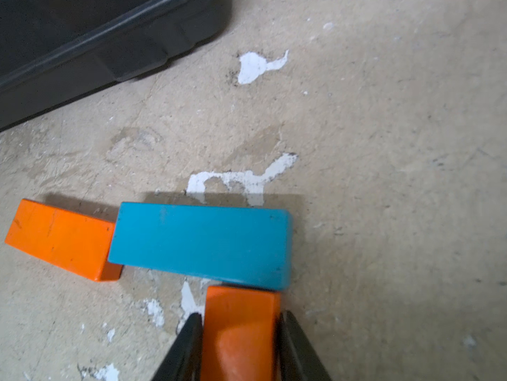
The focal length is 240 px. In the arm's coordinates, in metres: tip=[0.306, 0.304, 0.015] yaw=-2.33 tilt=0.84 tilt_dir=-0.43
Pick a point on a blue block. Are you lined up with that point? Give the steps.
Blue block: pixel (225, 244)
Spot straight below the gripper: (239, 326)
Error right in the image ≈ -0.004 m
Error up in the image ≈ 0.029 m
Image right, in the arm's axes = (cos(yaw), sin(yaw)) = (cos(-2.33), sin(-2.33)) = (-0.688, -0.725)
Image up, in the arm's axes = (-sin(yaw), cos(yaw)) = (0.725, -0.688)
Move = error right × image right + error up × image up = -0.004 × (-0.688, -0.725) + 0.029 × (0.725, -0.688) = (0.024, -0.017) m
New position = tip + move = (0.306, 0.304) + (0.024, -0.017) = (0.330, 0.287) m
Distance to move = √(0.024² + (-0.017)²) = 0.029 m
Lined up (within 0.02 m)? 0.029 ≥ 0.02, so no
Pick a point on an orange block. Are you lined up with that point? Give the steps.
Orange block: pixel (68, 238)
Spot straight below the gripper: (239, 326)
Error right in the image ≈ -0.101 m
Error up in the image ≈ 0.035 m
Image right, in the arm's axes = (cos(yaw), sin(yaw)) = (cos(-2.33), sin(-2.33)) = (-0.688, -0.725)
Image up, in the arm's axes = (-sin(yaw), cos(yaw)) = (0.725, -0.688)
Move = error right × image right + error up × image up = -0.101 × (-0.688, -0.725) + 0.035 × (0.725, -0.688) = (0.095, 0.049) m
New position = tip + move = (0.306, 0.304) + (0.095, 0.049) = (0.401, 0.353) m
Distance to move = √(0.095² + 0.049²) = 0.107 m
Lined up (within 0.02 m)? 0.107 ≥ 0.02, so no
